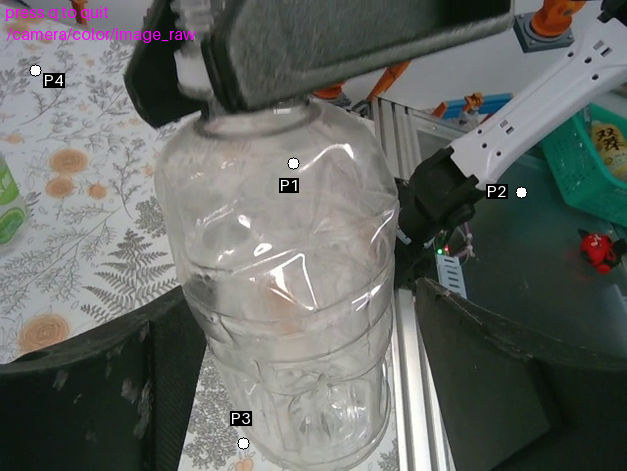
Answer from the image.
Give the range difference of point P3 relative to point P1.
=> Approx. 28.9 cm.
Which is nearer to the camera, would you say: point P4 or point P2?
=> Point P4.
